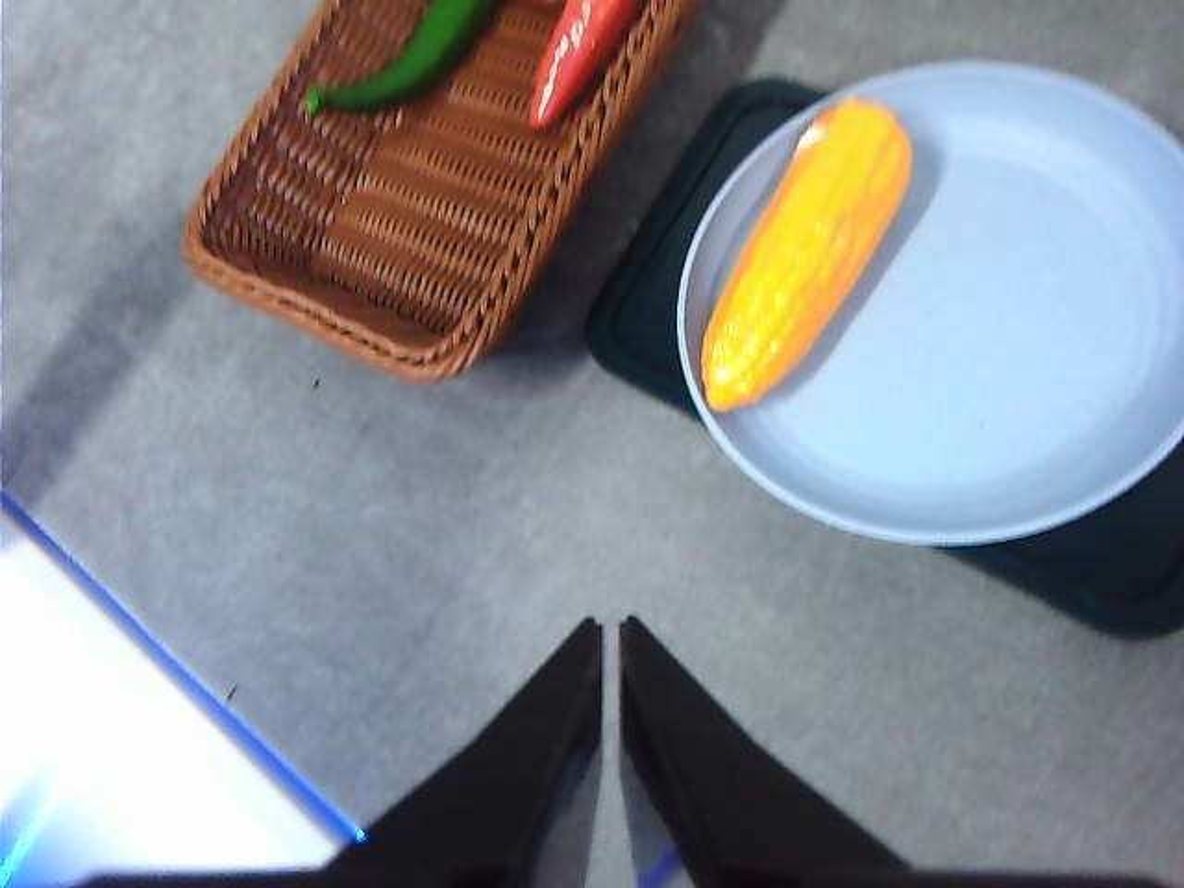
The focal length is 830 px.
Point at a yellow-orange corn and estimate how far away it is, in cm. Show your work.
Location: (807, 250)
Endpoints: (726, 410), (882, 108)
Size in pixels = sqrt((882 - 726)^2 + (410 - 108)^2) = 340 px
Real size ≈ 13.4 cm
Depth = focal length * real size / size in pixels = 830 * 13.4 / 340 = 32.7 cm
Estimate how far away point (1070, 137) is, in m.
0.335
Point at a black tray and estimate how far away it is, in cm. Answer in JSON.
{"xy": [1107, 568], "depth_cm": 29.7}
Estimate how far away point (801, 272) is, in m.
0.321
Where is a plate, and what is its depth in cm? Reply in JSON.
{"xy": [992, 387], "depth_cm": 32.6}
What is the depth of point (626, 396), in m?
0.382
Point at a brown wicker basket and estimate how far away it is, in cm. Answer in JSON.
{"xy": [396, 232], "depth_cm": 44.1}
